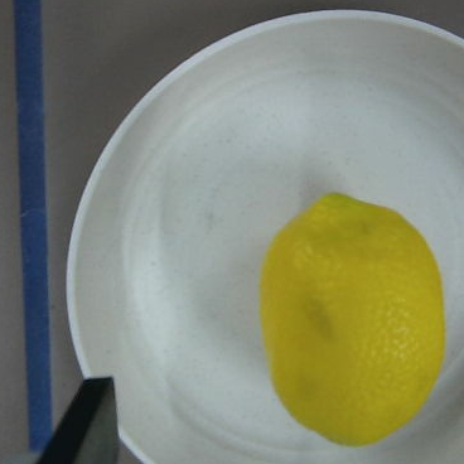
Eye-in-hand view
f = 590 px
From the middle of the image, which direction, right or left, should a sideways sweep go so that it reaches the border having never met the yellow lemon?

Left.

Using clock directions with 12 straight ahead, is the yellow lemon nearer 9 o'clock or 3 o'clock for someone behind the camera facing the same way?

3 o'clock.

